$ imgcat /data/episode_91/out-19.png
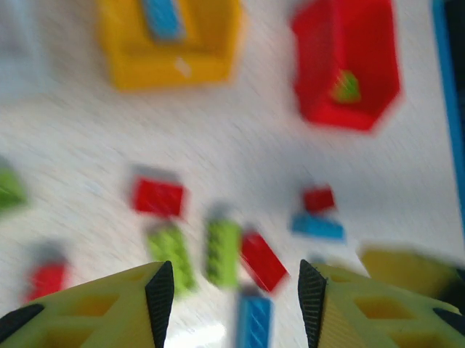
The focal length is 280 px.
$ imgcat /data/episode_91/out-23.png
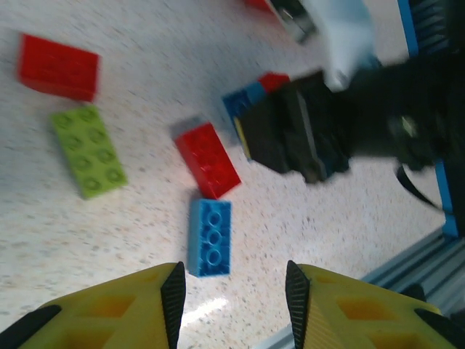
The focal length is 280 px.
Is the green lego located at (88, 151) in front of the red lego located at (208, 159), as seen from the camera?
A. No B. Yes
B
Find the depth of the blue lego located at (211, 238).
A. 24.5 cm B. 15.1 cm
A
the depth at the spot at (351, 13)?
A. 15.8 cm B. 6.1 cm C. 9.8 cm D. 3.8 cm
A
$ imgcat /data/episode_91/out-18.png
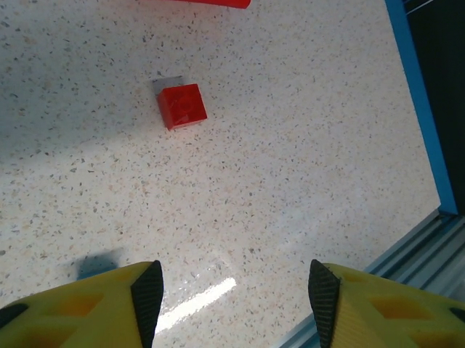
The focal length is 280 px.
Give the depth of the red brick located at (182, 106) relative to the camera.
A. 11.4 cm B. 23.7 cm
B
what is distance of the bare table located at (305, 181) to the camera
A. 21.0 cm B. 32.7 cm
B
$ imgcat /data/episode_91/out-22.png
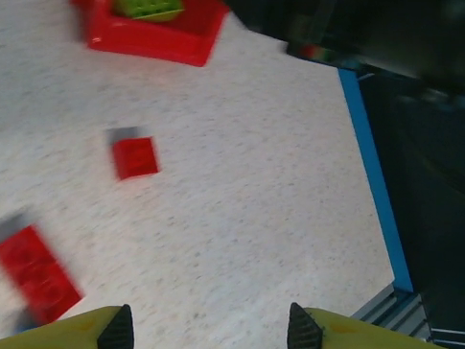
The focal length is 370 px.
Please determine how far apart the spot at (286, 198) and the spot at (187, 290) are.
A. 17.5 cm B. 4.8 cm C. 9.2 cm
A
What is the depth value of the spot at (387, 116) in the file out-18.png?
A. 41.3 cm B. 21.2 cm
A
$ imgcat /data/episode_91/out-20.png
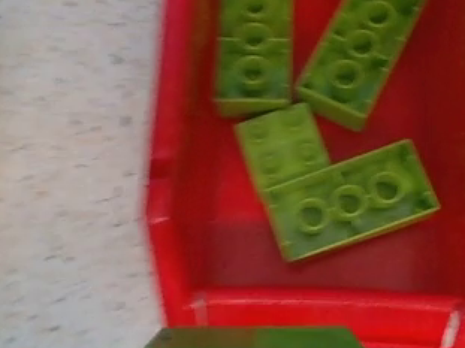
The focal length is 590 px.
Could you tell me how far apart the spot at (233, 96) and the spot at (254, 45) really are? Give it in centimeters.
2.5 cm
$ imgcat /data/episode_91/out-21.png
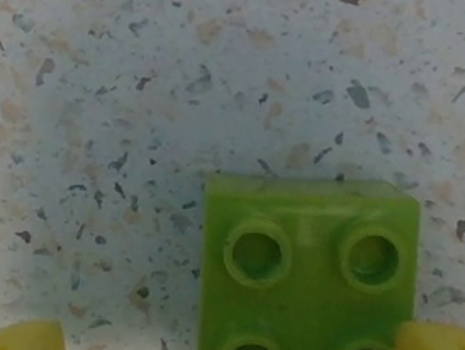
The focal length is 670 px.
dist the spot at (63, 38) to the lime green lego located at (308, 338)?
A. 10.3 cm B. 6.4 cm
B
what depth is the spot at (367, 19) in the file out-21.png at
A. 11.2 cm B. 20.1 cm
A
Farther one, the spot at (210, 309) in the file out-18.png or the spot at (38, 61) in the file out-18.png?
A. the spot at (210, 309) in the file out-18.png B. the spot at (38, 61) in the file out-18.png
A
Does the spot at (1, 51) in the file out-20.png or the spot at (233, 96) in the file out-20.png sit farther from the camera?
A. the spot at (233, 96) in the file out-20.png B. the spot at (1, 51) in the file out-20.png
B
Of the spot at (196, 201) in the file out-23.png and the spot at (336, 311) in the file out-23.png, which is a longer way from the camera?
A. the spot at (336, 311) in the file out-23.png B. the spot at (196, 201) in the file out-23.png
B
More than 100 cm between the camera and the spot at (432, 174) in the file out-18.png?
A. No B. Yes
A
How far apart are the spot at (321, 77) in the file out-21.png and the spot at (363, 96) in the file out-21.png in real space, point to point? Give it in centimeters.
0.8 cm
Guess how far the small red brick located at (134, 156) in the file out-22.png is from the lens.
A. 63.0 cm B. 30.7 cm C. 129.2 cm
B
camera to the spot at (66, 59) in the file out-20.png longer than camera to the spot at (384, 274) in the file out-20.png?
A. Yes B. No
A
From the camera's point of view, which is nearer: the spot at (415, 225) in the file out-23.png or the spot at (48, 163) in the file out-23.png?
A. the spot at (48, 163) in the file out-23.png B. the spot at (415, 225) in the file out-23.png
A
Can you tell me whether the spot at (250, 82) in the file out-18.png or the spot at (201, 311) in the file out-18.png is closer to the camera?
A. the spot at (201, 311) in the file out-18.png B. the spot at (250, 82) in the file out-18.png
A
